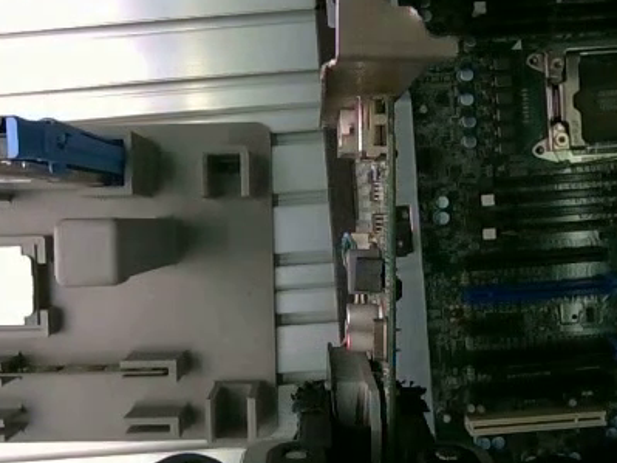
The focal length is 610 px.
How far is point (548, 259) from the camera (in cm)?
38.3
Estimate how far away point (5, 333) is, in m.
0.387
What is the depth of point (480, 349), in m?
0.388
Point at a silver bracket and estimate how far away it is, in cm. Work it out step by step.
Position in the image: (376, 65)
Edges: (336, 52), (455, 55)
Size in pixels = sqrt((455 - 336)^2 + (55 - 52)^2) = 119 px
Actual size ≈ 2.4 cm
Depth = focal length * actual size / size in pixels = 610 * 2.4 / 119 = 12.3 cm
